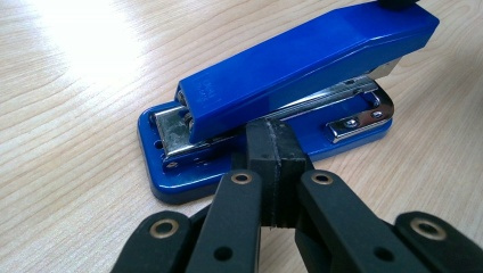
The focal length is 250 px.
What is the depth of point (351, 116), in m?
0.12
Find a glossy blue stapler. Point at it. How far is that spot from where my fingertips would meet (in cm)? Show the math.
Where the fingertips would meet: pixel (262, 153), depth ≈ 11.4 cm
Glossy blue stapler: pixel (297, 80), depth ≈ 9.3 cm
Forward = object depth − fingertip depth = 9.3 − 11.4 = -2.1 cm
Right of the fingertips ≈ 1.1 cm
Down from the fingertips ≈ -2.9 cm
Straight-line distance = √(forward² + right² + down²) = √((-2.1)² + 1.1² + (-2.9)²) = 3.7 cm
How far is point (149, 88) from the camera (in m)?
0.14
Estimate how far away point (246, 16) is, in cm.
19.7
